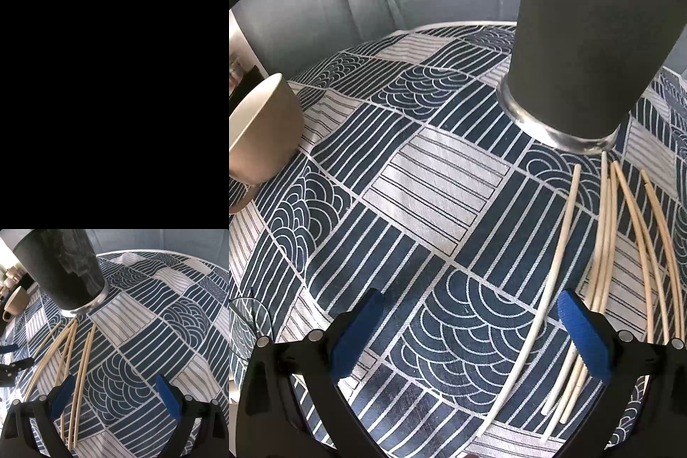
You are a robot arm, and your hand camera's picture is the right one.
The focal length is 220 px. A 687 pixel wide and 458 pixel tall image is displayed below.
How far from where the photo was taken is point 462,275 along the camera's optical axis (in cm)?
11.9

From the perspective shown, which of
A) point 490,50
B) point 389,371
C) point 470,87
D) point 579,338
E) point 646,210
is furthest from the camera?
point 490,50

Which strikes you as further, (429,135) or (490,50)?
(490,50)

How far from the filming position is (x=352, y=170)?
0.143 m

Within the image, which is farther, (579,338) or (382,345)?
(382,345)

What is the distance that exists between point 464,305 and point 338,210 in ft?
0.344

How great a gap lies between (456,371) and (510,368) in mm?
31

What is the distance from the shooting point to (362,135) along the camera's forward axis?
0.500 ft

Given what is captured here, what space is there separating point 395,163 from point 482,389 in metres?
0.155

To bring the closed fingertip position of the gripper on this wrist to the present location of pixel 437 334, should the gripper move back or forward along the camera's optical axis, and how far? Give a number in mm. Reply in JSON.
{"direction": "back", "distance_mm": 20}

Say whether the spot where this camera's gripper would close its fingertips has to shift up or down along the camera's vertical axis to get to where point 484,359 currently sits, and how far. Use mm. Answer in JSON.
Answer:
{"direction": "down", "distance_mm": 38}

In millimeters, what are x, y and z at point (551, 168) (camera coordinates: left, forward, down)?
(-65, 137, -43)

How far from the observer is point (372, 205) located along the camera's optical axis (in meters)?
0.134

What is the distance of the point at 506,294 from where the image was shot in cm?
11.5

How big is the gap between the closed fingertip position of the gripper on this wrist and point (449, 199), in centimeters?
5.5

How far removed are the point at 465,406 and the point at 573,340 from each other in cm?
7.4

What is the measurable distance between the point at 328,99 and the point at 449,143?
0.160m

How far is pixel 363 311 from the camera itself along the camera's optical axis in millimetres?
88

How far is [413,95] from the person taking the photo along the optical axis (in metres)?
0.164

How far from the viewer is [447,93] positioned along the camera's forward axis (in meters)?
0.162

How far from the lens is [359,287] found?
0.119 metres

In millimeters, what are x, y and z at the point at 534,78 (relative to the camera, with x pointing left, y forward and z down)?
(-50, 112, -100)

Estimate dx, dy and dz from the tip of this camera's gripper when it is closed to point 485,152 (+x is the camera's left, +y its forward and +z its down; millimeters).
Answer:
(-12, 12, -89)

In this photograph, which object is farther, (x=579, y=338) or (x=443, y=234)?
(x=443, y=234)

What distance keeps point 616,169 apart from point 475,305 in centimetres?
14.6

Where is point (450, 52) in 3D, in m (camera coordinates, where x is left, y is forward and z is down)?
(0.012, 0.186, -0.201)

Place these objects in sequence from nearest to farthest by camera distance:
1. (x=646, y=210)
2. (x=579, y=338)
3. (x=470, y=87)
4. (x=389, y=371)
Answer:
(x=579, y=338) < (x=389, y=371) < (x=646, y=210) < (x=470, y=87)
